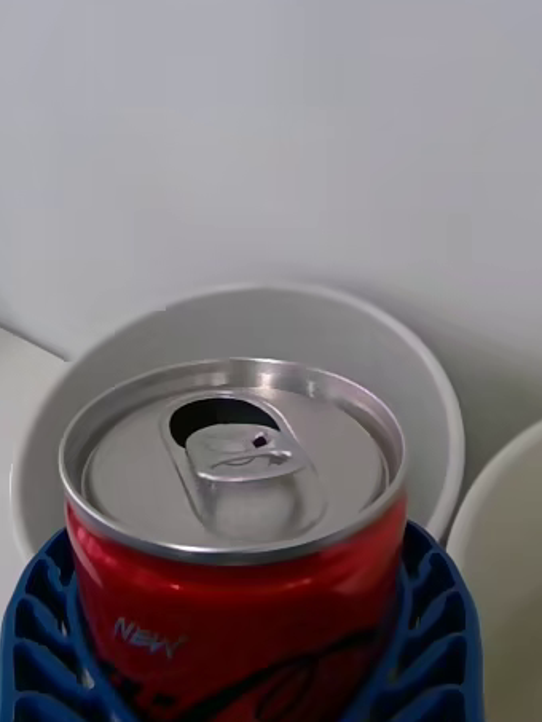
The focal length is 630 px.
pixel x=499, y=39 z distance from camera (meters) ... 0.228
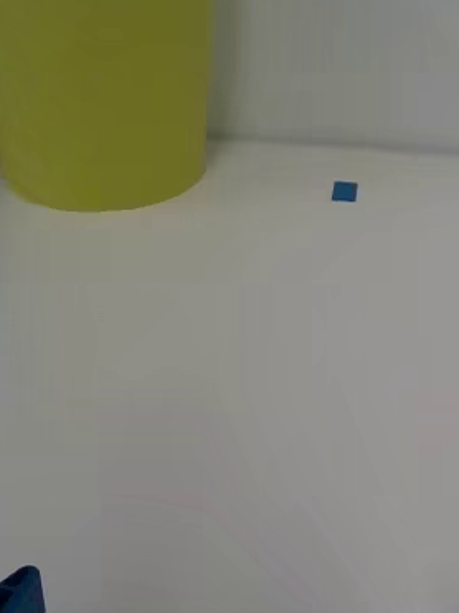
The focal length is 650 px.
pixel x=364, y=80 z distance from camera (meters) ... 0.581
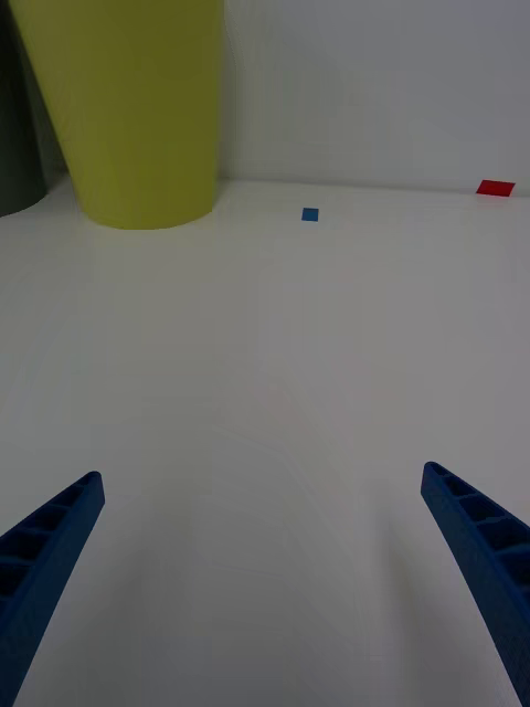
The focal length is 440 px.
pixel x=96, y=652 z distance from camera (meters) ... 0.170
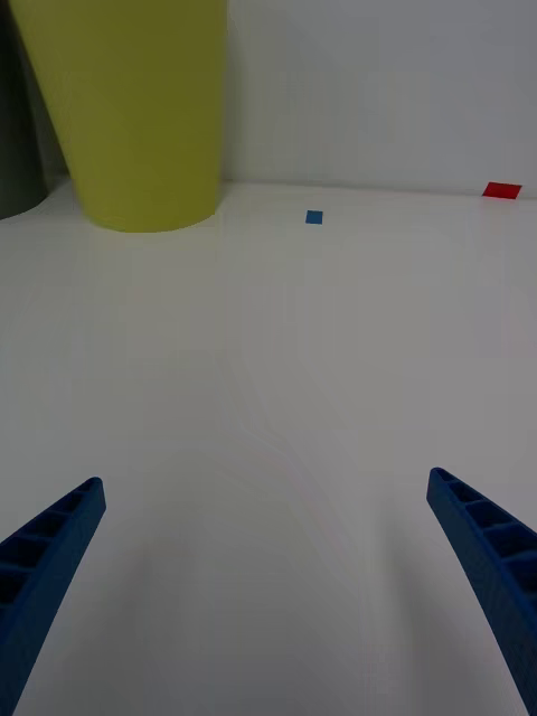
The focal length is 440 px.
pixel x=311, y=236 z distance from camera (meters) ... 0.471
